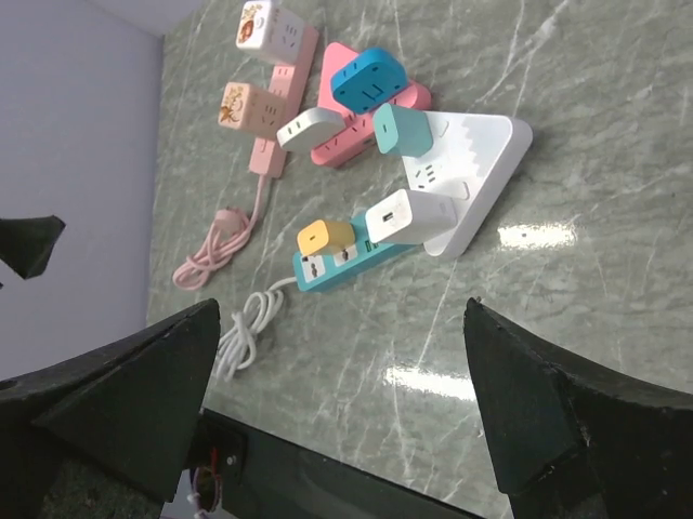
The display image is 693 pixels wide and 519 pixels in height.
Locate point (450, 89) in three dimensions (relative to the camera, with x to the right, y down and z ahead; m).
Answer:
(0.097, -0.169, 0.425)

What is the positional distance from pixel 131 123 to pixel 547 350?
0.951 m

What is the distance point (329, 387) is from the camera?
0.502 metres

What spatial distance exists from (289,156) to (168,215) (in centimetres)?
34.1

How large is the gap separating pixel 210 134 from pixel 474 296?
536 mm

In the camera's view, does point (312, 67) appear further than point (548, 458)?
Yes

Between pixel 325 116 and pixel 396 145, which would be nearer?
pixel 396 145

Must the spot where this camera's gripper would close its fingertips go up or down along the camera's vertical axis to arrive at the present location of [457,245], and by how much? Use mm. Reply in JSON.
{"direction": "up", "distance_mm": 29}

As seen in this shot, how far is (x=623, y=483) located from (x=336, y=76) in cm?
40.0

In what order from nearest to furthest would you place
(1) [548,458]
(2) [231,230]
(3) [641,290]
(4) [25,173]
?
1. (1) [548,458]
2. (3) [641,290]
3. (2) [231,230]
4. (4) [25,173]

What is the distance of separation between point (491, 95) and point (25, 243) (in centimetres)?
46.5

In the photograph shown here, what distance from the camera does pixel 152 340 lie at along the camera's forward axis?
0.342 feet

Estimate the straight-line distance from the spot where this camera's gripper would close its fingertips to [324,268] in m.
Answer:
0.330

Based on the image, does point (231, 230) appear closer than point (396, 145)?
No

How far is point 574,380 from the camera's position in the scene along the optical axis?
79 mm

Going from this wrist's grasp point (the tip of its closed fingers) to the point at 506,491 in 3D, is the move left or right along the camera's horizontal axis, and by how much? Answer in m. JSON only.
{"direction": "right", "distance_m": 0.044}

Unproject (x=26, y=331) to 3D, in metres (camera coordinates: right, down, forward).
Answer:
(-0.562, 0.127, 0.722)

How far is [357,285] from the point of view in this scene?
48.5 centimetres

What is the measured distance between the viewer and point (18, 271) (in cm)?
41.2

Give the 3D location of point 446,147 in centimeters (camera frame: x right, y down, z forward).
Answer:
(8.2, -9.8, 37.7)

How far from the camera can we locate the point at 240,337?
553 mm

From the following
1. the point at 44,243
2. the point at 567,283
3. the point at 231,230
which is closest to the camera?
the point at 567,283

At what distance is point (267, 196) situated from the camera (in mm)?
602

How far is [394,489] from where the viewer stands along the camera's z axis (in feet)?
1.420

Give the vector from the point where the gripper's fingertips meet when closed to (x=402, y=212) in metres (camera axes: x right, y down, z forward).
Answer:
(0.044, -0.055, 0.194)

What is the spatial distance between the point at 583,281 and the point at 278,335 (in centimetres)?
37.4

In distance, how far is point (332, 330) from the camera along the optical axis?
1.655 ft
